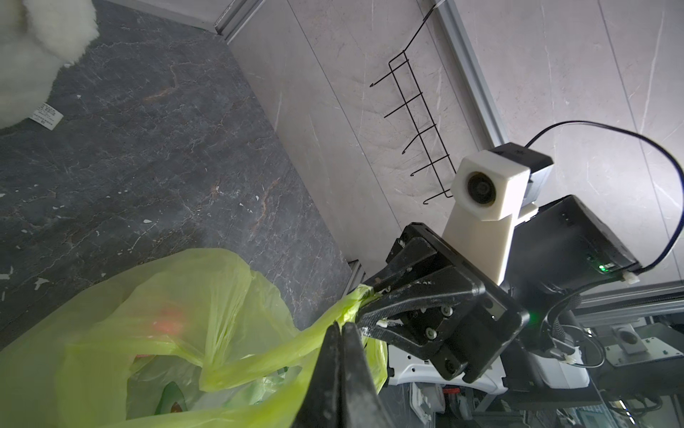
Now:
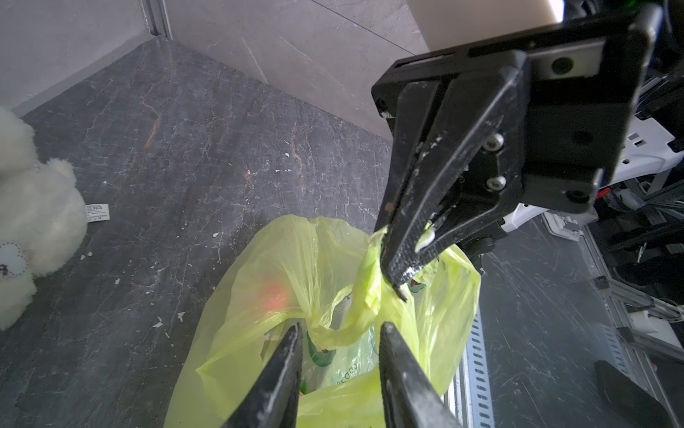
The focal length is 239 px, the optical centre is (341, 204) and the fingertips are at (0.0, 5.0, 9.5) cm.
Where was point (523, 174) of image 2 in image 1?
[444, 342]
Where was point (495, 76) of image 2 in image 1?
[469, 282]
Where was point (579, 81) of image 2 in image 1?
[490, 317]
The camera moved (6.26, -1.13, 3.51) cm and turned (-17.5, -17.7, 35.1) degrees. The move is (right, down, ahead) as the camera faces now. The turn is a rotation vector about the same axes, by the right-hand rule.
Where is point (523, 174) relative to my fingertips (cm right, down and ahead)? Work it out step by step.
Same point in image 1: (444, 342)
Lens distortion: small, but non-square pixels can throw off triangulation
Estimated depth ≈ 10.6 cm
Right of the camera = (x − centre x) × depth / focal length = (523 − 341) × 10.6 / 239 = 8.1 cm
Down from the camera = (y − centre y) × depth / focal length = (174 − 204) × 10.6 / 239 = -1.3 cm
From the fingertips = (right, down, depth) − fingertips = (8.1, -1.3, 10.6) − (0.0, 5.0, 9.5) = (8.1, -6.3, 1.1) cm
Between the fingers? no
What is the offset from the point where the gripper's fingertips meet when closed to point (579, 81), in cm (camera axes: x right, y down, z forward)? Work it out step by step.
Same point in image 1: (490, 317)
Lens distortion: small, but non-square pixels can throw off triangulation
Estimated depth ≈ 8.4 cm
Right of the camera ≈ 8.3 cm
Down from the camera ≈ -4.0 cm
From the fingertips = (right, down, depth) − fingertips = (8.3, -4.0, 8.4) − (0.0, 5.0, 9.5) = (8.3, -9.0, -1.1) cm
Between the fingers? no
